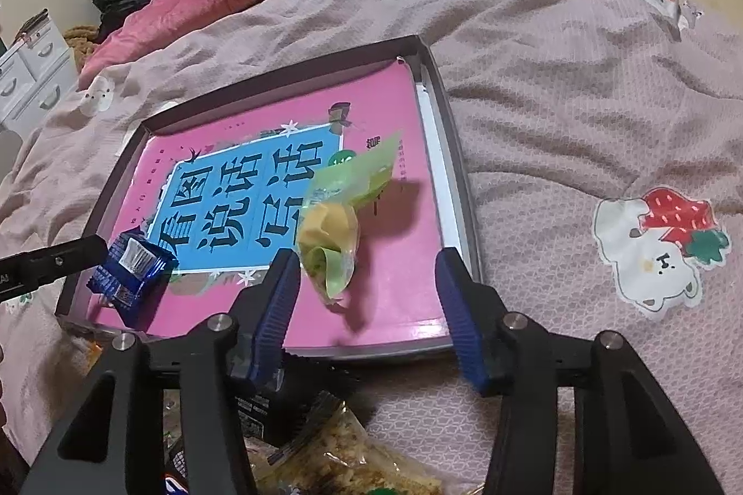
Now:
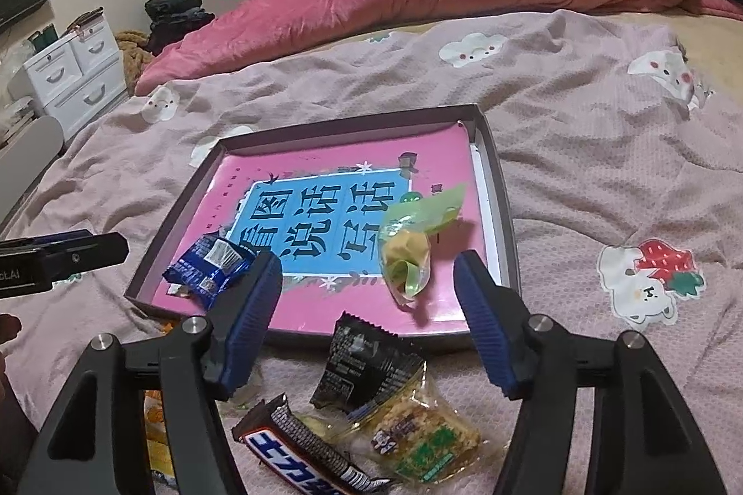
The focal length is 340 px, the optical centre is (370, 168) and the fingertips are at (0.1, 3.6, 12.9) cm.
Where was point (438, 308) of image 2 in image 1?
[376, 306]
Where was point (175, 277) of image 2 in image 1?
[96, 286]
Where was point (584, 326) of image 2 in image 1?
[581, 317]
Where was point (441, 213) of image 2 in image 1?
[371, 175]
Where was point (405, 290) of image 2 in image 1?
[326, 287]
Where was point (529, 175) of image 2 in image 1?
[491, 114]
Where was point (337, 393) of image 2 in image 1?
[250, 431]
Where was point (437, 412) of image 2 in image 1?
[368, 468]
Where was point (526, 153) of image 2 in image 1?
[485, 87]
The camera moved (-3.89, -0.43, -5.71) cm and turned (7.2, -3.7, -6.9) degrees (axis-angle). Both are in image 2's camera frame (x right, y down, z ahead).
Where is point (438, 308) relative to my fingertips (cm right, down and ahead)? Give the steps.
Same point in image 1: (376, 306)
Lens distortion: too large to triangulate
Depth by eye ~ 20.0 cm
Right of the camera ~ 4.3 cm
Down from the camera ~ 8.9 cm
Offset = (right, down, depth) - fingertips = (4.3, 8.9, 20.0) - (0.1, 3.6, 12.9) = (4.2, 5.3, 7.1) cm
Between the fingers? no
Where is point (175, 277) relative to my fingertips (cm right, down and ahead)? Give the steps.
Same point in image 1: (96, 286)
Lens distortion: too large to triangulate
Depth by eye ~ 24.1 cm
Right of the camera ~ -16.3 cm
Down from the camera ~ 9.1 cm
Offset = (right, down, depth) - fingertips = (-16.3, 9.1, 24.1) - (0.1, 3.6, 12.9) = (-16.4, 5.5, 11.2) cm
Between the fingers? no
